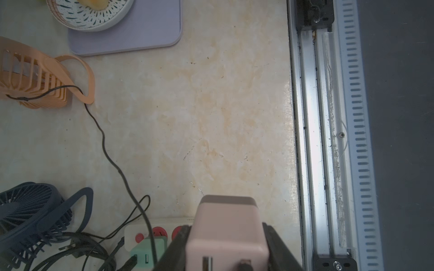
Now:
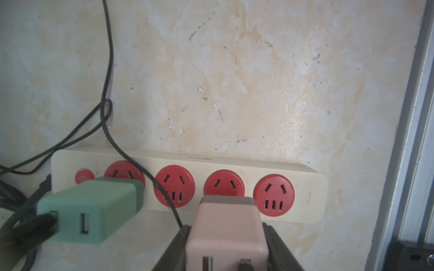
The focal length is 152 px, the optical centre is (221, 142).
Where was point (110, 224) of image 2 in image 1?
[155, 258]
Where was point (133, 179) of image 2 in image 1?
[162, 236]
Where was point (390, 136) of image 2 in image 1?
[294, 191]
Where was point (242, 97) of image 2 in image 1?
[212, 182]
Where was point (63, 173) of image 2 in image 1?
[130, 236]
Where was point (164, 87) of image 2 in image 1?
[173, 183]
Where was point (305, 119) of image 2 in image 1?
[246, 189]
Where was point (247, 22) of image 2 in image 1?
[209, 147]
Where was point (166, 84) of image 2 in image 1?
[174, 182]
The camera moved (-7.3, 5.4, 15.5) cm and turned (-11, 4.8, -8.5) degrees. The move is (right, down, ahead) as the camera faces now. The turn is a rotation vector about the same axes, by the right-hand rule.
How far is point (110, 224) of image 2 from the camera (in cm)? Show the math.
In image 1: (155, 258)
Lens distortion: small, but non-square pixels can throw off triangulation
Estimated depth ~ 9.5 cm
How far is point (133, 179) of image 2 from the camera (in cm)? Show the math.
In image 1: (162, 236)
Lens distortion: small, but non-square pixels can throw off triangulation
Estimated depth ~ 12.9 cm
